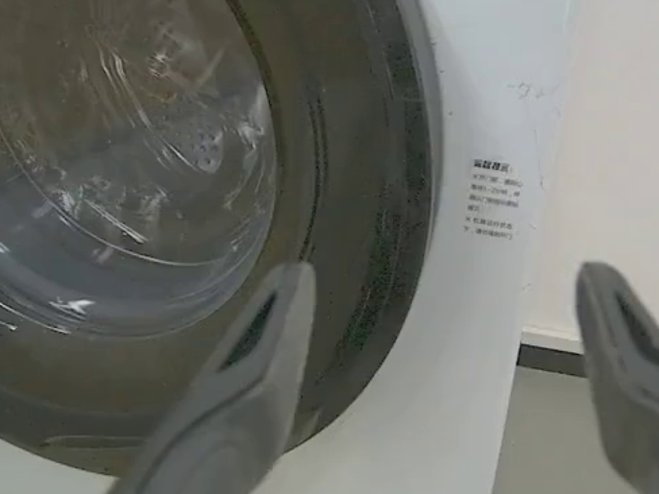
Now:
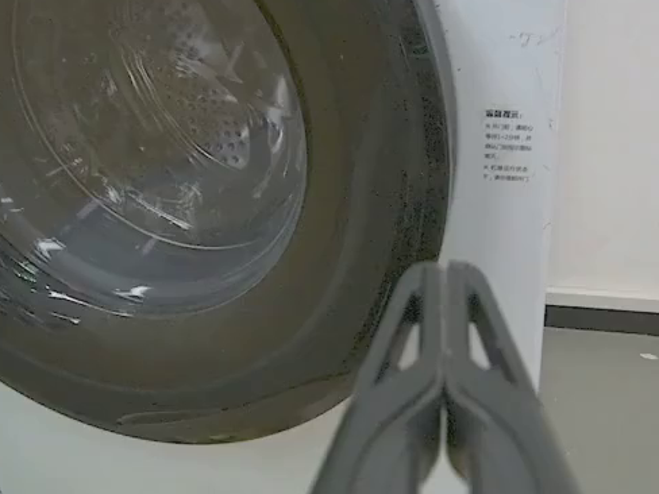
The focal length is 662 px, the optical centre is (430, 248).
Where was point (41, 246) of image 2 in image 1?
out of view
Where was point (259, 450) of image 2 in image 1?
hidden
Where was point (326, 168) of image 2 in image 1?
[295, 201]
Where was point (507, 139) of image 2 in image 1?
[493, 192]
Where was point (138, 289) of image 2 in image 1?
[81, 303]
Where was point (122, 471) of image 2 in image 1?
[46, 492]
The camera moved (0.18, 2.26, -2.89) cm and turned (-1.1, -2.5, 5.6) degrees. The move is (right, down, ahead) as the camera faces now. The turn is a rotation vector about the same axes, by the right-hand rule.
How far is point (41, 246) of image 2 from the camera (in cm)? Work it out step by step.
Same point in image 1: out of view, so can't triangulate
Depth ≈ 53.4 cm
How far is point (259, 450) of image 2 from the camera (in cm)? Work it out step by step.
Same point in image 1: hidden, so can't triangulate
Depth ≈ 56.1 cm
